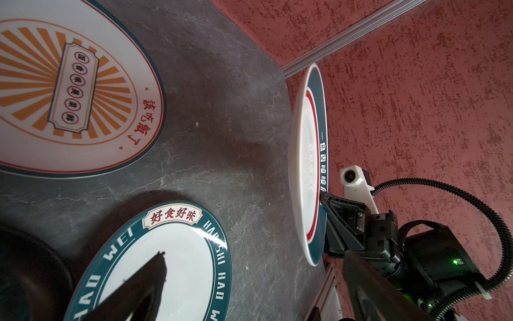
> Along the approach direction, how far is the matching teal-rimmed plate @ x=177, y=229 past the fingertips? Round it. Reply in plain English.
The gripper's remaining advance to be level with the matching teal-rimmed plate @ x=177, y=229 is 10cm.
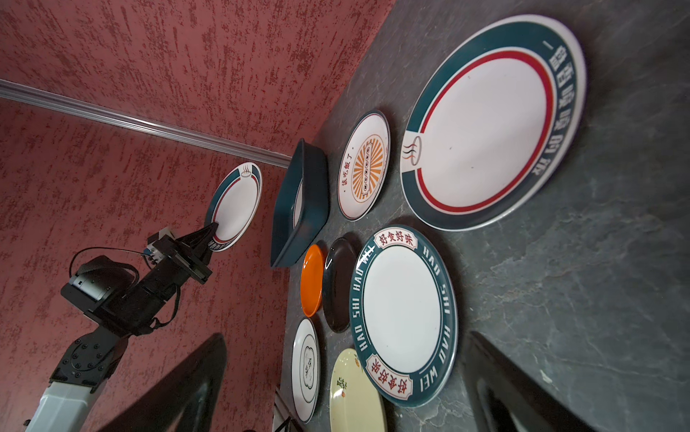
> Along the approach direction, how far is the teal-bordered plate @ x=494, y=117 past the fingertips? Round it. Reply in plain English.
The gripper's remaining advance to be level with the teal-bordered plate @ x=494, y=117 is 17cm.
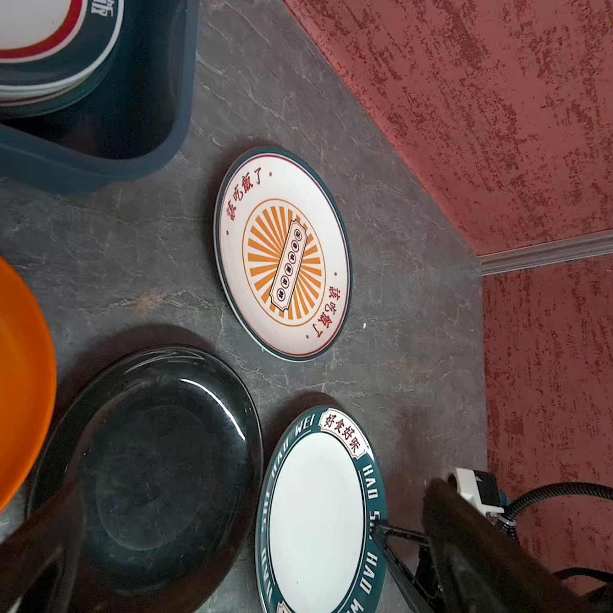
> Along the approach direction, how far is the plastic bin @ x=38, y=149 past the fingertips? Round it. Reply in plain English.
The gripper's remaining advance to be level with the plastic bin @ x=38, y=149 is 8cm.
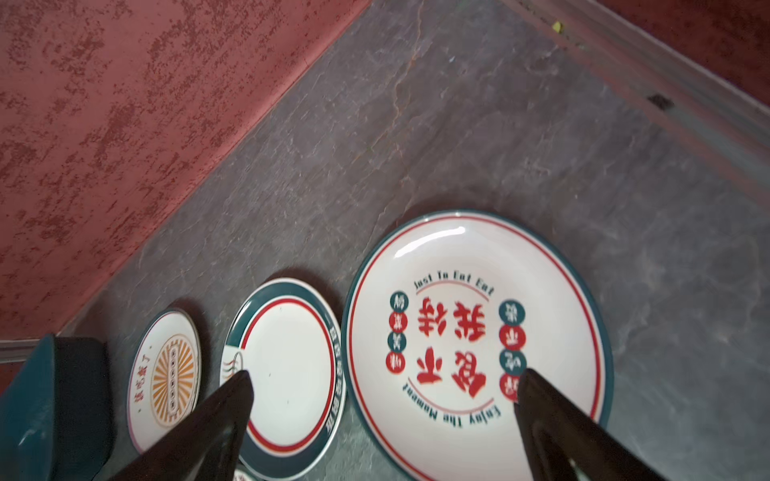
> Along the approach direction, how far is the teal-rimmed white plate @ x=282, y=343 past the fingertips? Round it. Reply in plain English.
The gripper's remaining advance to be level with the teal-rimmed white plate @ x=282, y=343 is 16cm.
